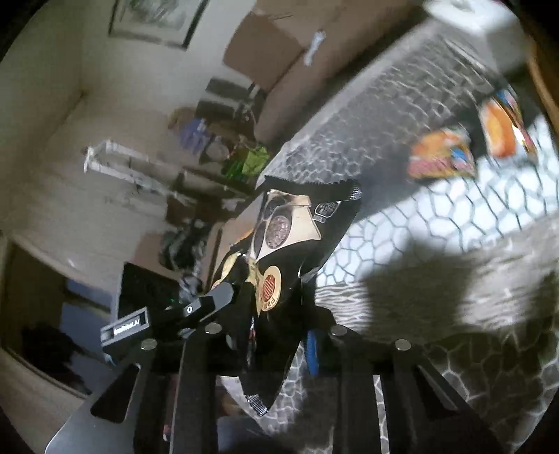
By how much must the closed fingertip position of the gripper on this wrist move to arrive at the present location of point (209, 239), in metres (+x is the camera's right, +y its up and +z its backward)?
(-0.406, -0.007, -1.167)

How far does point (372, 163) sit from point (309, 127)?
339 millimetres

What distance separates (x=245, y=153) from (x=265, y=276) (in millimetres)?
1629

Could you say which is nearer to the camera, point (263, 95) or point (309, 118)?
point (309, 118)

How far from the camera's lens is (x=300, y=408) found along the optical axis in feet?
0.917

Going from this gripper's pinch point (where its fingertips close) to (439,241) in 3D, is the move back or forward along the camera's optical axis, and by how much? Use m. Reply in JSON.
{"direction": "forward", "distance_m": 0.070}

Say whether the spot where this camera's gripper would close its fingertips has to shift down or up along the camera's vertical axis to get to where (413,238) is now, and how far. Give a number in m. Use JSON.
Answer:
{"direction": "up", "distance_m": 0.028}

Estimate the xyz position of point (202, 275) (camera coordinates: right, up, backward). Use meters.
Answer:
(-0.403, -0.243, -1.133)

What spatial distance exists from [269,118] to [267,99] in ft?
1.217

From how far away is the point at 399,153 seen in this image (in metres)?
0.288

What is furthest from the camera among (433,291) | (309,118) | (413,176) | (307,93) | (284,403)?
(309,118)

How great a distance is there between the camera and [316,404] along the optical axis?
10.15 inches

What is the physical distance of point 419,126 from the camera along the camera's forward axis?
255mm

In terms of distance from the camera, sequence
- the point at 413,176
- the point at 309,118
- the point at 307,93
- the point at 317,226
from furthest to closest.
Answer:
the point at 309,118 > the point at 307,93 > the point at 413,176 > the point at 317,226

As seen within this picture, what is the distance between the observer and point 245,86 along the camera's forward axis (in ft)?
5.090

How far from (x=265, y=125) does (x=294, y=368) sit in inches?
49.98

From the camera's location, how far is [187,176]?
4.965 feet

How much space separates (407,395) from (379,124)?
0.423m

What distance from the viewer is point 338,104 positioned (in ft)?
1.629

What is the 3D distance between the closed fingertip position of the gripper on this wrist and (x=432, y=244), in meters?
0.204

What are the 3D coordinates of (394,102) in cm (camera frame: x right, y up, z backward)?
(23.0, 24.8, -31.2)

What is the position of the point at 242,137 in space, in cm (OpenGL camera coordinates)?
(-23.7, 69.1, -145.8)

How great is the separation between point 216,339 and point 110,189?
191.7cm

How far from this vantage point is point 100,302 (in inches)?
90.15

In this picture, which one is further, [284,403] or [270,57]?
[270,57]

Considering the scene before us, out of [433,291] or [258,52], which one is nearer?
[433,291]

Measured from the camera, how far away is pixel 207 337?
0.075 meters
